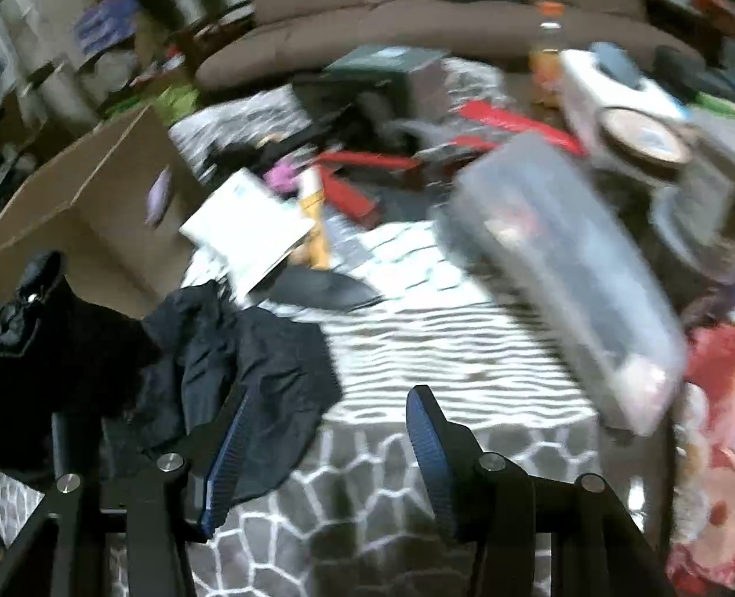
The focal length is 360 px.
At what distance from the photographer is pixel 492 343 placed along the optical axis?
236 millimetres

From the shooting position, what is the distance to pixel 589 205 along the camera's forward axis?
18.4 centimetres

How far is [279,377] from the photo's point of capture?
0.802 feet

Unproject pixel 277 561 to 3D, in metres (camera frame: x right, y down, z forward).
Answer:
(-0.051, 0.164, 0.173)

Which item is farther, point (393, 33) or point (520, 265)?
point (393, 33)

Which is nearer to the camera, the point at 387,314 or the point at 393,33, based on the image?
the point at 387,314

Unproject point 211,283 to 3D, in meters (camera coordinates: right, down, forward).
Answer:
(-0.127, -0.013, 0.275)

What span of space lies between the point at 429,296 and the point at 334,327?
2.96 inches

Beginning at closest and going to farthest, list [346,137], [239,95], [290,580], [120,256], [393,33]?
[290,580] → [120,256] → [346,137] → [393,33] → [239,95]

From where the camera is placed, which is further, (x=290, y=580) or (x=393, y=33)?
(x=393, y=33)

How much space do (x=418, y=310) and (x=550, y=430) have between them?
12.8cm

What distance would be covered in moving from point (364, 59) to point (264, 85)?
34.49 inches

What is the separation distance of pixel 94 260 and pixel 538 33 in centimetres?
116.7

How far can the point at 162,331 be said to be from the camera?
0.830ft

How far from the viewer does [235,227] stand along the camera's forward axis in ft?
0.97

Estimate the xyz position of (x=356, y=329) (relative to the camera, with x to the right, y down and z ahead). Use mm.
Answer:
(-8, 22, 263)

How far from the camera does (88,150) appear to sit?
322mm

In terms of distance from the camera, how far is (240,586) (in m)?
0.16

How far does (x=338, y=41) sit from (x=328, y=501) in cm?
114.4

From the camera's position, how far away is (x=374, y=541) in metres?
0.17

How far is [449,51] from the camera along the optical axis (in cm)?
84.1

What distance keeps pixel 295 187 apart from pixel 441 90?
208 millimetres

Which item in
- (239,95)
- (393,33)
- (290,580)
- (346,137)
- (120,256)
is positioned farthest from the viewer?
(239,95)
